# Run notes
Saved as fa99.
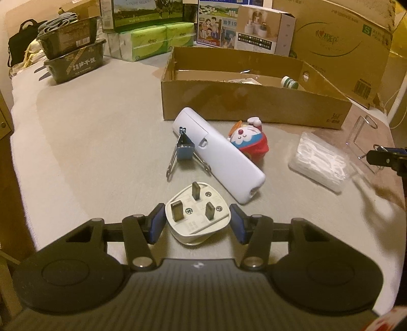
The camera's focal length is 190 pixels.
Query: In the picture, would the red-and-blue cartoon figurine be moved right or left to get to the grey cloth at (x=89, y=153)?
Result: Left
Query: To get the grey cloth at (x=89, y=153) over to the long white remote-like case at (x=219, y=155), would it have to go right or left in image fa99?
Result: Right
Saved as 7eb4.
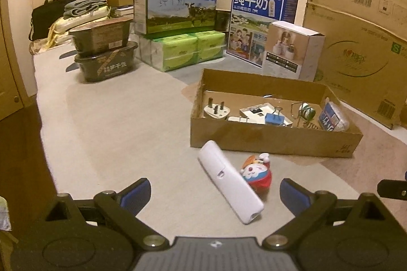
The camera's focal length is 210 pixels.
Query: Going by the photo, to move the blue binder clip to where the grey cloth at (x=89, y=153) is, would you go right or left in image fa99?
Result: Left
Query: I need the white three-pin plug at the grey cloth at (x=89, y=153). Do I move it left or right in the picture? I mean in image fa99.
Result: Left
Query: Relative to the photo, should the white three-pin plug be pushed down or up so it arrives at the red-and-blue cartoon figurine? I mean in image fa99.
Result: Up
